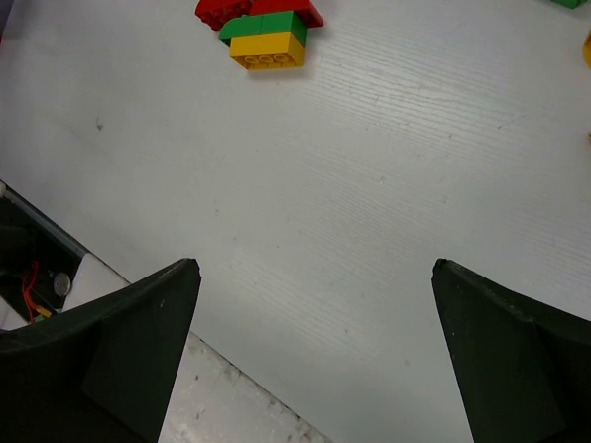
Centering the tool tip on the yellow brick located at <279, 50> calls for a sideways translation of 32 millimeters left.
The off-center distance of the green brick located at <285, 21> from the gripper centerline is 27 millimeters left.
